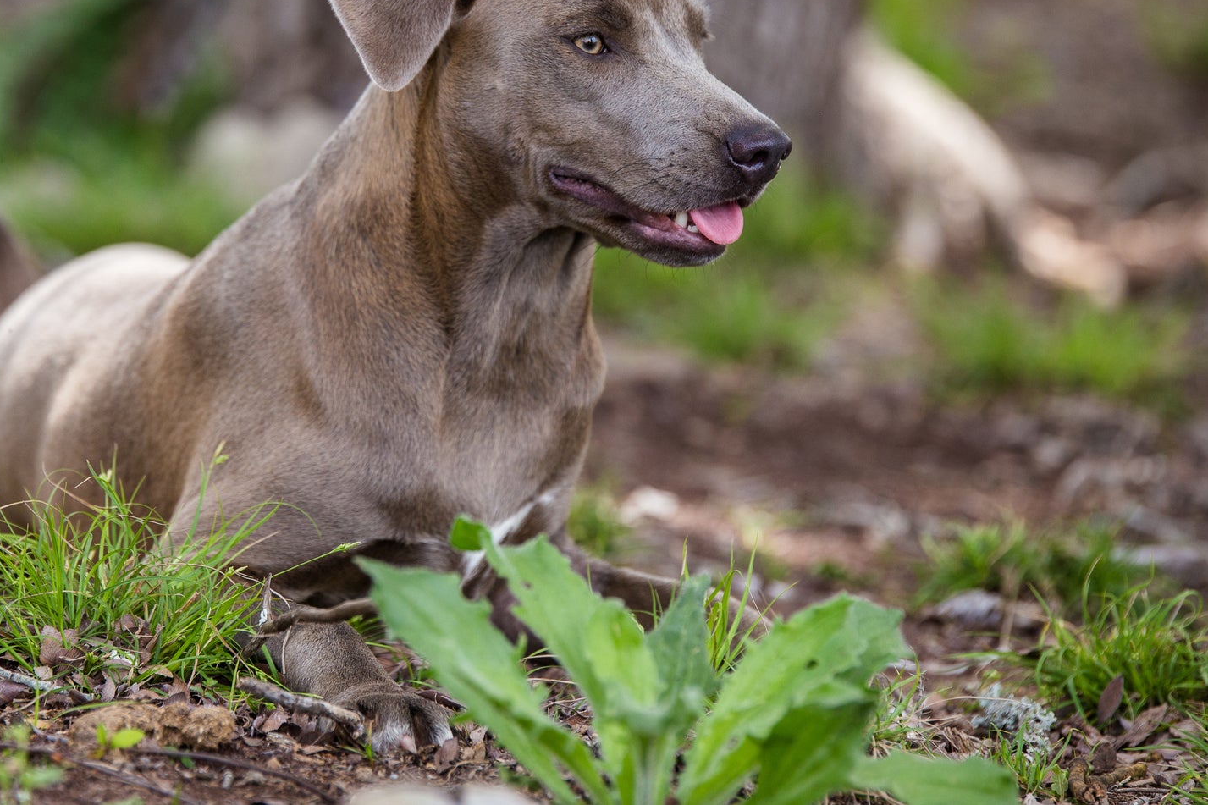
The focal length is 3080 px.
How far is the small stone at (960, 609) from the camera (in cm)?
739.8
